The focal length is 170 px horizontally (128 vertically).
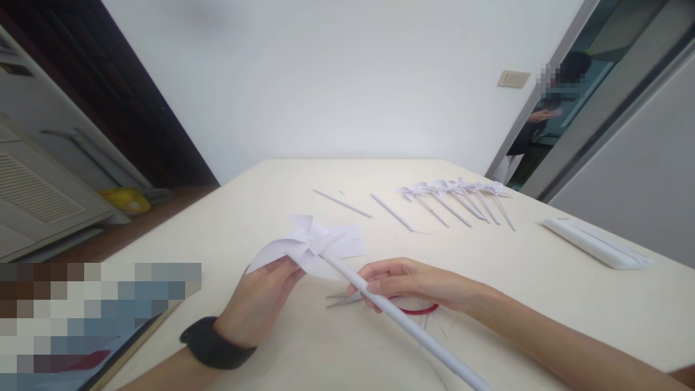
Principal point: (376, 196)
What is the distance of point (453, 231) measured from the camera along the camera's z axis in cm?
37.9

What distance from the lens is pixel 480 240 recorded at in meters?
0.354

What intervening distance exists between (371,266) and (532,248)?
0.342 meters

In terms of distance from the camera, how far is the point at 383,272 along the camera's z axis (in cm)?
20.6

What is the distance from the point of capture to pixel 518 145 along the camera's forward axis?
147.0cm

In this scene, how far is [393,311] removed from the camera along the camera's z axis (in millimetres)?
164

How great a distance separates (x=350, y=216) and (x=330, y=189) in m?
0.188

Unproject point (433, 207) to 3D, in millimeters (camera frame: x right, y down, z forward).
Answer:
(156, 38, 468)

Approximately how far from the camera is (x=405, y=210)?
44.9 cm

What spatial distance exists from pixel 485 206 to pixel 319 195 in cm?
47.5

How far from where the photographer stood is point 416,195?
0.529 metres

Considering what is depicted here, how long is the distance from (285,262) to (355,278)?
8.2cm

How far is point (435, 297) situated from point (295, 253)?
0.524 ft

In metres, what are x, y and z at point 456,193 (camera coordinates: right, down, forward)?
(0.262, -0.016, 0.563)

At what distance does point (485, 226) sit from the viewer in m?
0.403

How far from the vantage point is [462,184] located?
59.2cm

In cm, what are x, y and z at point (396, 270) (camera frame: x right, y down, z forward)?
(2.3, 11.4, 20.1)
